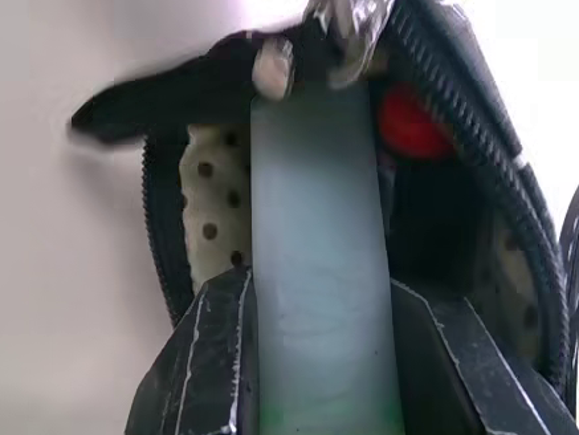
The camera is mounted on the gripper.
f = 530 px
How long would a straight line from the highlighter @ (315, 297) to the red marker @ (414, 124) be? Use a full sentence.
Measured in 3D, the distance from the highlighter @ (315, 297) to the red marker @ (414, 124) is 1.3 in.
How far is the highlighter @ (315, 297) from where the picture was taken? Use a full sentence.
Measured from the camera, the highlighter @ (315, 297) is 3.3 in away.
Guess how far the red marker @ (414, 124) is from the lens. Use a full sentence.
From where the picture was taken, the red marker @ (414, 124) is about 3.4 in away.
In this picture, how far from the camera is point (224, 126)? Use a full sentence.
Point (224, 126) sits 4.2 in from the camera.
